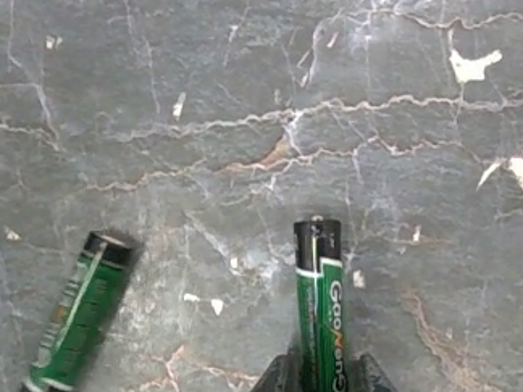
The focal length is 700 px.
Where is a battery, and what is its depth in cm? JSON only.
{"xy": [96, 287], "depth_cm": 14.9}
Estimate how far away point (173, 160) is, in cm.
15.1
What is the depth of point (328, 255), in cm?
14.7
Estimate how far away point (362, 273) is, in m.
0.153
